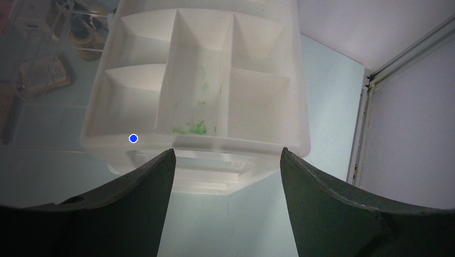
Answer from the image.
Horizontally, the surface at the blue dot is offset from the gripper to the left.
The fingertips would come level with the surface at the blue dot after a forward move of 13 mm.
